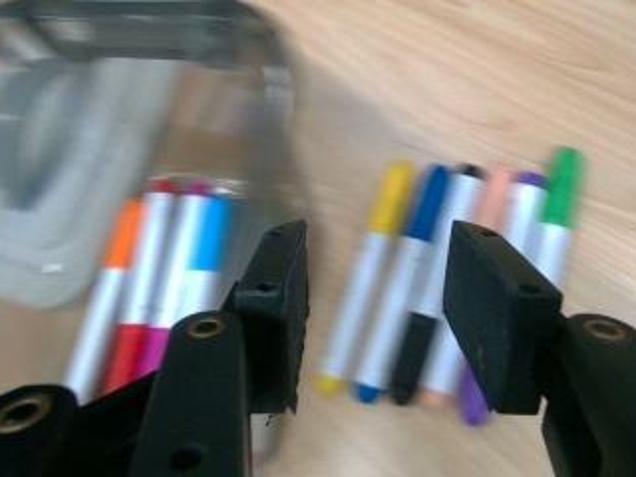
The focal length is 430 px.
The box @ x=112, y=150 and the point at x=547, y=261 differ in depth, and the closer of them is the point at x=547, y=261.
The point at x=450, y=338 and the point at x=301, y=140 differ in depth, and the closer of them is the point at x=450, y=338.
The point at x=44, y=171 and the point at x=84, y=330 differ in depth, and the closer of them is the point at x=84, y=330.
